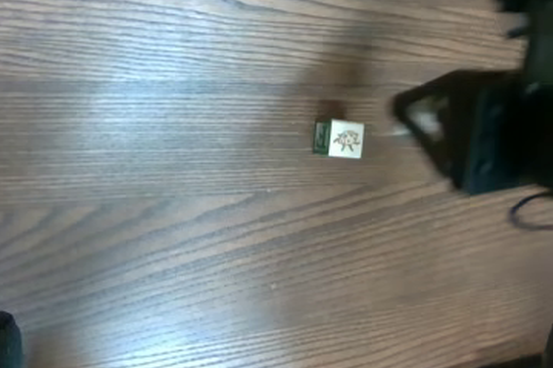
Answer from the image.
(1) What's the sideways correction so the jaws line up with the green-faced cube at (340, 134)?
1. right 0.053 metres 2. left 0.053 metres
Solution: 1
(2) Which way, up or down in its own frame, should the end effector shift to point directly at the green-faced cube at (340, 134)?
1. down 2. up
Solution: 1
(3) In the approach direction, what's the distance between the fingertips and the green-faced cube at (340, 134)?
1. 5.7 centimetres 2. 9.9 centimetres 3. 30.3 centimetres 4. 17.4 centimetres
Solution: 3
